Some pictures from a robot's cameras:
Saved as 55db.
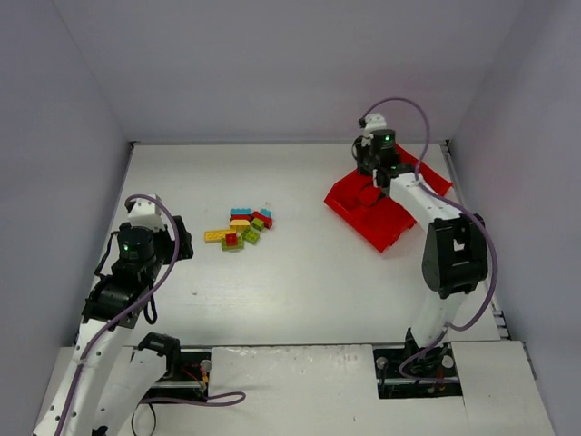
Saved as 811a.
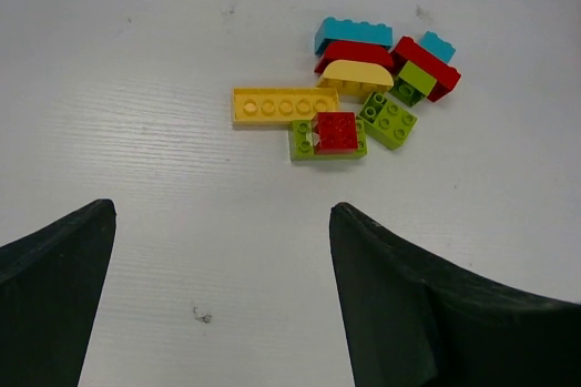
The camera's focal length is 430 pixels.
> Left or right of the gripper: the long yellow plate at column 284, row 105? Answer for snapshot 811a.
right
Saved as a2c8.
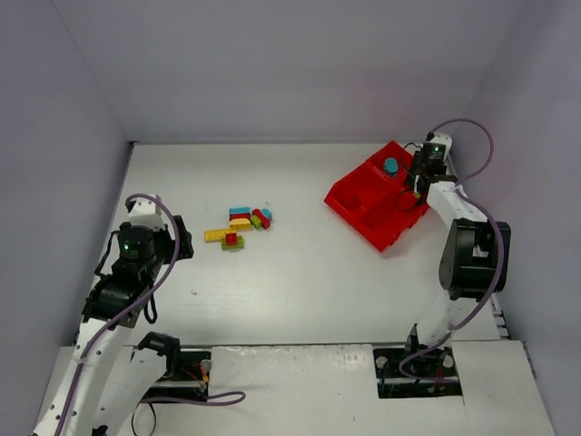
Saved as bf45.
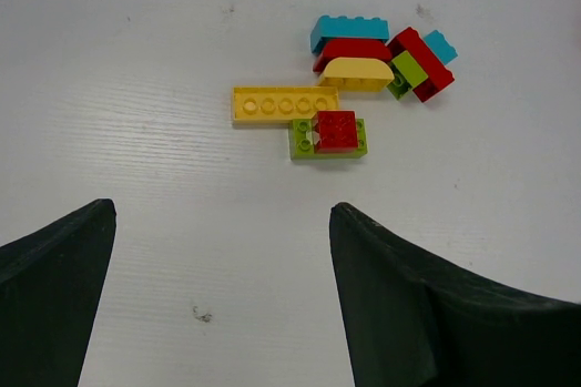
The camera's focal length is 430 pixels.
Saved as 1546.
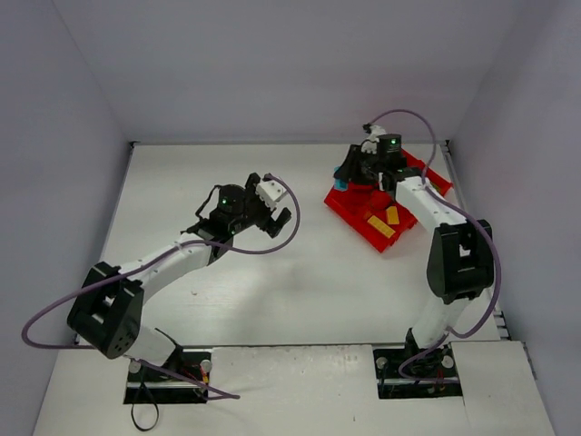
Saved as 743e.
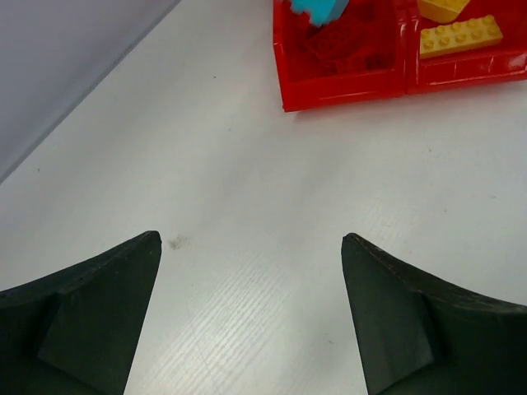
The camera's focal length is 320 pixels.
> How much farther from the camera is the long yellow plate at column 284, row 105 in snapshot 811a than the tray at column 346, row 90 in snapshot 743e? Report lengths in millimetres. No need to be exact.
62
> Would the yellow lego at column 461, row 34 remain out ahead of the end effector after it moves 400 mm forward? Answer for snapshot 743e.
no
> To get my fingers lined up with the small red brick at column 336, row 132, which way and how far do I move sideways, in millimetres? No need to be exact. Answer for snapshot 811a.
86 to the right
